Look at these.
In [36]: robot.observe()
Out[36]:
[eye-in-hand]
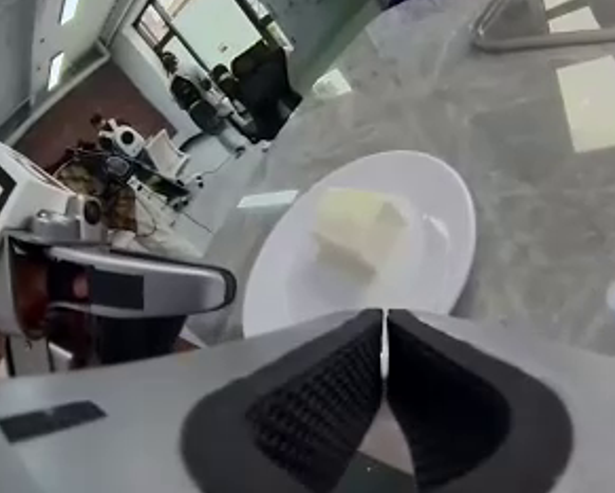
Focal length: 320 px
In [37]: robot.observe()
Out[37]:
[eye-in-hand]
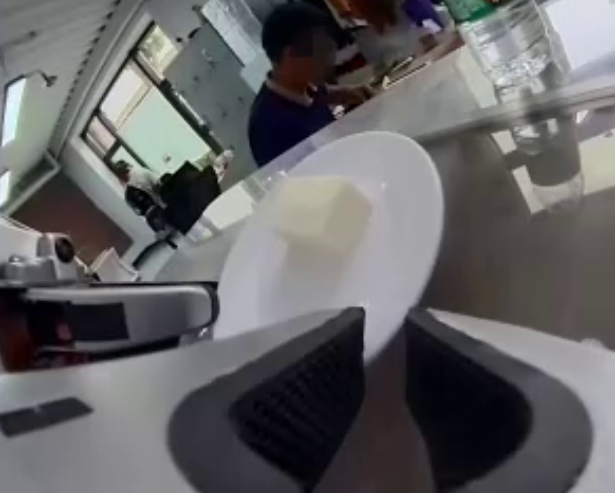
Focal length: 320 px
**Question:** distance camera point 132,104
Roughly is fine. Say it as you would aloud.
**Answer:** Four hundred thirty-one centimetres

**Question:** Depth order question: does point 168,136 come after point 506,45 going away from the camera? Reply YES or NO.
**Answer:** YES

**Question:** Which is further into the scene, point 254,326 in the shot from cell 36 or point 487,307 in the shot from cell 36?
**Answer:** Point 254,326 in the shot from cell 36

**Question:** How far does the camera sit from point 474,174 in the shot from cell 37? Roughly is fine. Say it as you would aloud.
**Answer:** Seventeen centimetres

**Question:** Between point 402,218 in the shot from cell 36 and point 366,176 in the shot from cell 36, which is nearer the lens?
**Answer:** Point 402,218 in the shot from cell 36

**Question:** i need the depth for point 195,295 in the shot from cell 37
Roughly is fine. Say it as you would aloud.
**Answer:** Nineteen centimetres

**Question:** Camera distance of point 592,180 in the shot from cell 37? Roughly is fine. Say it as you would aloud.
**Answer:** Eleven centimetres

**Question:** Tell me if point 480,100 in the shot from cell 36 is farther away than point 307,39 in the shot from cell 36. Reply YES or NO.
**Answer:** NO

